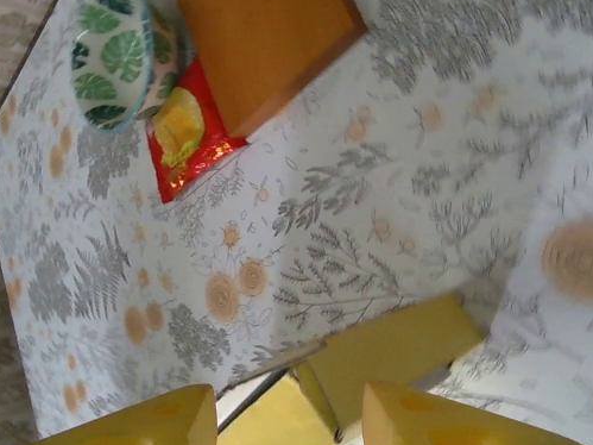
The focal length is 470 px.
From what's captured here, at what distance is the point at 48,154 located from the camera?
57.7 centimetres

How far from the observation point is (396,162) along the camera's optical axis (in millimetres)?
271

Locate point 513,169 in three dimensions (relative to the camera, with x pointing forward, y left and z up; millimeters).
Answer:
(231, -107, 26)

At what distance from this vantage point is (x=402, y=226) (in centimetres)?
27.2

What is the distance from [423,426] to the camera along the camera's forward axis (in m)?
0.071

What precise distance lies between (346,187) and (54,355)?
0.525 m

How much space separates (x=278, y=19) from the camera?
0.972 ft

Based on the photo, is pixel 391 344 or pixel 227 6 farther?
pixel 227 6

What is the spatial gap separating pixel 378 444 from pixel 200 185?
0.328m

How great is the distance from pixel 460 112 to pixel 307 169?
0.106 metres

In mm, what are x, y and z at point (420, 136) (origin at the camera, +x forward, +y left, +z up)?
(260, -69, 48)

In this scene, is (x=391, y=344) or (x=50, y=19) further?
(x=50, y=19)

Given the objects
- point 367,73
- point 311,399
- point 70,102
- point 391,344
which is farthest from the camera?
point 70,102

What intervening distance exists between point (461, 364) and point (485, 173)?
0.104 metres

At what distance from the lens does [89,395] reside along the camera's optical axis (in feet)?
1.824

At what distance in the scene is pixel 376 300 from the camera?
0.287 m

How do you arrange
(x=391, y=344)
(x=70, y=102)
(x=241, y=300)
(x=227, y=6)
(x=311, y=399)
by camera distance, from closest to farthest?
(x=311, y=399) → (x=391, y=344) → (x=227, y=6) → (x=241, y=300) → (x=70, y=102)

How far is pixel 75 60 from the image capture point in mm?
400

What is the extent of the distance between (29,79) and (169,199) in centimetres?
35.6

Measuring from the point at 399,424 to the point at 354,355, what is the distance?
10.3 cm

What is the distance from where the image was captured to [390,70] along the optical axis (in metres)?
0.269

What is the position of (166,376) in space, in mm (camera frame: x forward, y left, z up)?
(442, 125, -148)

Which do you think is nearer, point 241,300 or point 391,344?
point 391,344
